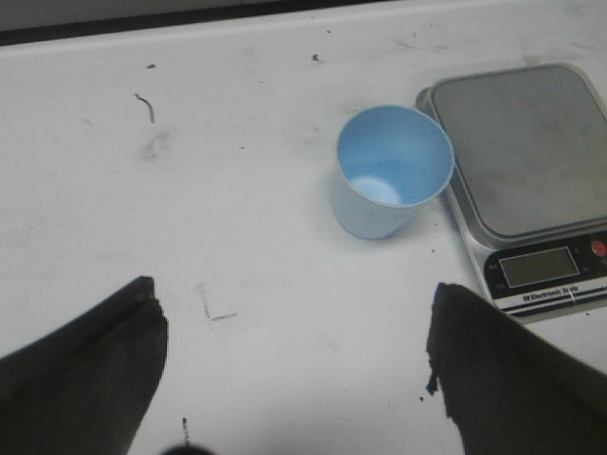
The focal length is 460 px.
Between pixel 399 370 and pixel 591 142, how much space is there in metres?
0.228

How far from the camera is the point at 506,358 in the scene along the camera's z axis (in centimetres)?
8.3

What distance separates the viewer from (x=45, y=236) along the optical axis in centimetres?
33.9

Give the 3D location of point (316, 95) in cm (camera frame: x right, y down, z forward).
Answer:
(1.1, -9.8, 41.2)

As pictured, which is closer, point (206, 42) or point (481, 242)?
point (481, 242)

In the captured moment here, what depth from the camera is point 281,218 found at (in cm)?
35.9

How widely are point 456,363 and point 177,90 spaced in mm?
360

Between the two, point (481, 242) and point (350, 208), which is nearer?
point (350, 208)

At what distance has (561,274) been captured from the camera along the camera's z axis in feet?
1.088

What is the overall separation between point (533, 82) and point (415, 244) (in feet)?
0.543

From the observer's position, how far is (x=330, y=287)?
338 mm

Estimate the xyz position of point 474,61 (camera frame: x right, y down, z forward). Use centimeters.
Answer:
(16.1, -13.7, 44.1)

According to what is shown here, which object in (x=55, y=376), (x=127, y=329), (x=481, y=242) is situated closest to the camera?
(x=55, y=376)

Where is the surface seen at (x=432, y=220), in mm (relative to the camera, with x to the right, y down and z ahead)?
(102, 11, 369)

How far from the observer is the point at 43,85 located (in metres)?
0.396

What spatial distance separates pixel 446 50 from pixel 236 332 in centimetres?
32.1

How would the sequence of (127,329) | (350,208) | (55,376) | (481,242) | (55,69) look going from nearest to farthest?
(55,376) < (127,329) < (350,208) < (481,242) < (55,69)

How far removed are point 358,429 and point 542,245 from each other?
7.23 inches

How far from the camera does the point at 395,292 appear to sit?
0.340m

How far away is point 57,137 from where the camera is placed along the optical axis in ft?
1.230

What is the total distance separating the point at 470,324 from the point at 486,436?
0.81 inches

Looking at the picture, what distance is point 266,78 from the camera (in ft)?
1.365

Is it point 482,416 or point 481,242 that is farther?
point 481,242
